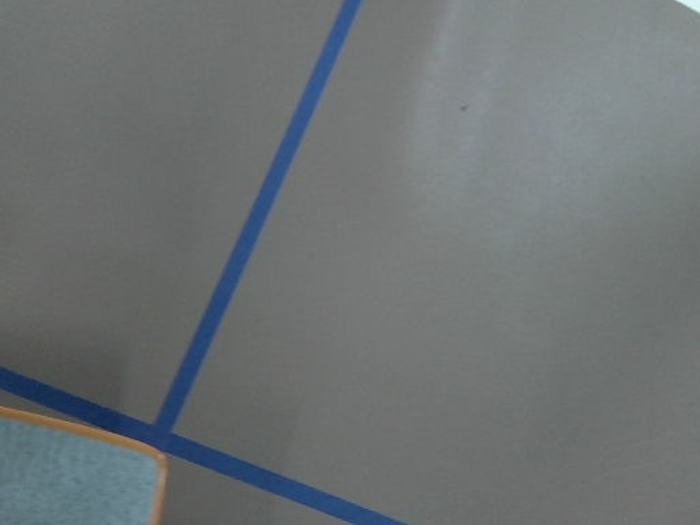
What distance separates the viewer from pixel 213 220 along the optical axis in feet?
1.147

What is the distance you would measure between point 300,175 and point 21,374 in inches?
7.22

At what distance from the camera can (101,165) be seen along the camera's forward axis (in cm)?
34.0

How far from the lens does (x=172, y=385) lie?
0.327m

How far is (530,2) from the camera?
432 millimetres

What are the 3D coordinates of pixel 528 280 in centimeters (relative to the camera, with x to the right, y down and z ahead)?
(10.9, 1.1, 39.2)

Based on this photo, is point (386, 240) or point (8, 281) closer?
point (8, 281)

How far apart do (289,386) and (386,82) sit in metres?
0.193

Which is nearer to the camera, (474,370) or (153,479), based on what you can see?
(153,479)

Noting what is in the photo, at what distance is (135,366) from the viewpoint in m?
0.324

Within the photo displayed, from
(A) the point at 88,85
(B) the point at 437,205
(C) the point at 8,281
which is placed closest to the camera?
(C) the point at 8,281

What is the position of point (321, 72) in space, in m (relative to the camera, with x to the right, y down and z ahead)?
(-0.017, -0.113, 0.384)

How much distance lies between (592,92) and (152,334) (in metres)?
0.321

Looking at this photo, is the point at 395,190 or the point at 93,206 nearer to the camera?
the point at 93,206

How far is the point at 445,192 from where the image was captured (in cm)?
38.9

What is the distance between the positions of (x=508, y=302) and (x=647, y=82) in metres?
0.189

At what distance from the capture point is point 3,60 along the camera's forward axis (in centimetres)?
33.7

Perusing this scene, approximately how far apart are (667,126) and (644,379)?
17.3cm

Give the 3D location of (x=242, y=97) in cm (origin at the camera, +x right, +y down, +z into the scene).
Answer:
(-6.3, -9.6, 36.8)

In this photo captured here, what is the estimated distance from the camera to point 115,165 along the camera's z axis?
34.2 centimetres

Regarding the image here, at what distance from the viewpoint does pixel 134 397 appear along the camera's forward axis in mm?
321

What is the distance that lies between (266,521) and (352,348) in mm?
103

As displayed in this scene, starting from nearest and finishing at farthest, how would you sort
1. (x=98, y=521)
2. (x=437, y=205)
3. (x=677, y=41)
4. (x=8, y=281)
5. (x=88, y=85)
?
(x=98, y=521)
(x=8, y=281)
(x=88, y=85)
(x=437, y=205)
(x=677, y=41)
